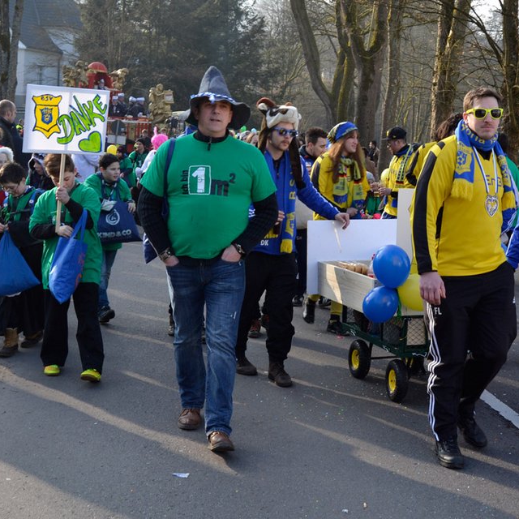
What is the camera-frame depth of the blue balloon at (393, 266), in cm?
596.5
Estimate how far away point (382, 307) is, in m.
5.977
